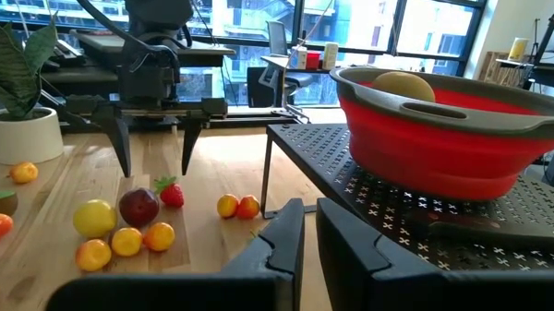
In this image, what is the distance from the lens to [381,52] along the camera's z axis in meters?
3.77

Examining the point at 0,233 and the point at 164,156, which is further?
the point at 164,156

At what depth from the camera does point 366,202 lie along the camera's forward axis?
0.718ft

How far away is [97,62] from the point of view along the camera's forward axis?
1.02m

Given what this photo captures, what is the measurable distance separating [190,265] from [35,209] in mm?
238

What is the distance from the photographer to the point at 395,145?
0.21m

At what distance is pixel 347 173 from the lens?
0.26 metres

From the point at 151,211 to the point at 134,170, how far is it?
0.576 ft

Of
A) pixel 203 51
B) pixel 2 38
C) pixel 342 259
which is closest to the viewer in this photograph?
pixel 342 259

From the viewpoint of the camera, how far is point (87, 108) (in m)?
0.35

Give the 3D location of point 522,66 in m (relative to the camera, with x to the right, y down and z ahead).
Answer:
(2.269, -0.821, 2.676)

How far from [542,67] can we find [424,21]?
5.253 feet

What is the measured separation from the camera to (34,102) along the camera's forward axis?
501 millimetres

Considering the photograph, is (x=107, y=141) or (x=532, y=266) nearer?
(x=532, y=266)

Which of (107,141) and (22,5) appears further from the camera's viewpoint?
(22,5)

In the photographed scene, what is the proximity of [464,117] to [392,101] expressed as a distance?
0.04m

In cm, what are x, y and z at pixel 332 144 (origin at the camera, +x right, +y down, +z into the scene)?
(6.1, -1.2, 32.6)

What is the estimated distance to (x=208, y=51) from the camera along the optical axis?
1110 mm

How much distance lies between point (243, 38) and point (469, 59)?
311.8 centimetres

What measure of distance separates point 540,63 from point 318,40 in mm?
2172

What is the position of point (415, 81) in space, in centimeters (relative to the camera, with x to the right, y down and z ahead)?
(13.2, -7.0, 27.8)

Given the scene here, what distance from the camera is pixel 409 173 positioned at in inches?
8.58

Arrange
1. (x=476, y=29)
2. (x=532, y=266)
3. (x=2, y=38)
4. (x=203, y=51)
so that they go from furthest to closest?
(x=476, y=29) > (x=203, y=51) > (x=2, y=38) > (x=532, y=266)
